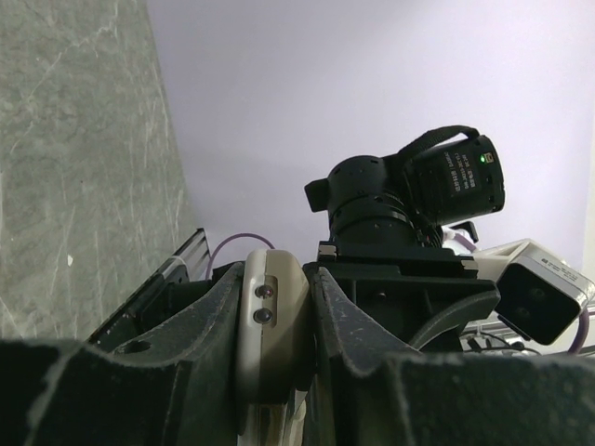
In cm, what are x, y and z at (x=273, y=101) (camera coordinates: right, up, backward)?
(-4.5, 23.3, -77.3)

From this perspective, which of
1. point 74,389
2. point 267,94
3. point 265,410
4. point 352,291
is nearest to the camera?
point 74,389

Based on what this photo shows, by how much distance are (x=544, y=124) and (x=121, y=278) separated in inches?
32.72

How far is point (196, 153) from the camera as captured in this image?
2.584ft

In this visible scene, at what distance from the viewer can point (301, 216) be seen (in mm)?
819

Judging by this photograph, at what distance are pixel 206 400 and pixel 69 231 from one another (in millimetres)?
349

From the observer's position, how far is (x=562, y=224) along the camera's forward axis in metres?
0.86

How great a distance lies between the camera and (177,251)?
658 millimetres

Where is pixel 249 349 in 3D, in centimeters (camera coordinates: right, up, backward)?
(-1.2, -3.3, -10.3)

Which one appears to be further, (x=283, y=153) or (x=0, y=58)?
(x=283, y=153)

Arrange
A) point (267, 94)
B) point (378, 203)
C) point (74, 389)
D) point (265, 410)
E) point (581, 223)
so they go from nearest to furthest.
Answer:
point (74, 389) < point (265, 410) < point (378, 203) < point (267, 94) < point (581, 223)

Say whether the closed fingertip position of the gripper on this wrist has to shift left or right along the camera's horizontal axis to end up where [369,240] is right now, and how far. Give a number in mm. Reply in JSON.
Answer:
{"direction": "right", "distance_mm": 48}

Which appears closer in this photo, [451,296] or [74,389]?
[74,389]

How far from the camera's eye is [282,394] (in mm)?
102

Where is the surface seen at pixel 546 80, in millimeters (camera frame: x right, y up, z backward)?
(495, 284, -789)

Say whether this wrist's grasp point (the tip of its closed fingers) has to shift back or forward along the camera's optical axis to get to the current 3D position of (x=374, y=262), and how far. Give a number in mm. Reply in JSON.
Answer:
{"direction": "forward", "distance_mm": 67}

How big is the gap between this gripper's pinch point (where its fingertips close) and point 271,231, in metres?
0.68

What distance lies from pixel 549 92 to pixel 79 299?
890 mm

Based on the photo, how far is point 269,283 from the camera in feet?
0.38

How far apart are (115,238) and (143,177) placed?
135mm

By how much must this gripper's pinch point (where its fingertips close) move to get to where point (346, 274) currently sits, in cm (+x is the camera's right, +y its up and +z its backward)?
(3.0, -0.8, -5.3)

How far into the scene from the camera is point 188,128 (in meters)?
0.78

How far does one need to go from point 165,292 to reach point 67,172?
0.719 ft

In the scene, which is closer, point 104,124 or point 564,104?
point 104,124

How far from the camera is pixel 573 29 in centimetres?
76.8

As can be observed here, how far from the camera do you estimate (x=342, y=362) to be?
62 millimetres

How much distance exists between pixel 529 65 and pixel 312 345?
875 millimetres
